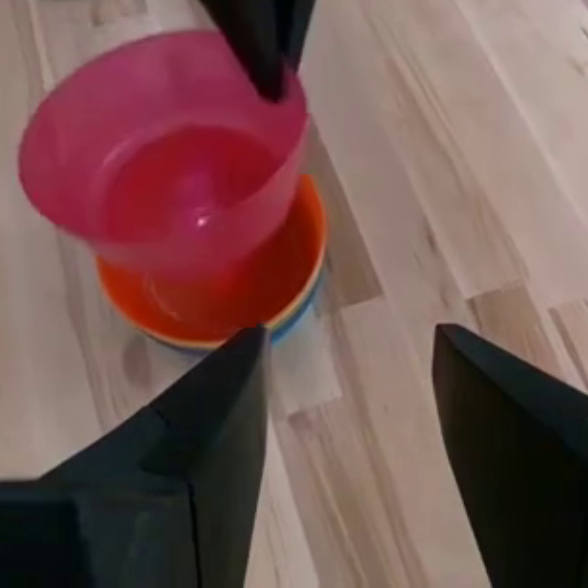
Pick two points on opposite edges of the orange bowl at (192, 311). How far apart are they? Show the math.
Real size ≈ 10.8 cm
Opposite edges: (130, 321), (324, 244)
Apparent size = √((324 - 130)² + (321 - 244)²) = 209 px
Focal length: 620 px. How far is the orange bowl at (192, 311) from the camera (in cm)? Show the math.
Depth = focal length × real size / apparent size = 620 × 10.8 / 209 = 32.0 cm
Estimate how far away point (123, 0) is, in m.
0.485
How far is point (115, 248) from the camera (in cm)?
25.3
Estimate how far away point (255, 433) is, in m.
0.090
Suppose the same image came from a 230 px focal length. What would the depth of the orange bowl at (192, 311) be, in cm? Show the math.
Depth = focal length × real size / apparent size = 230 × 10.8 / 209 = 11.9 cm
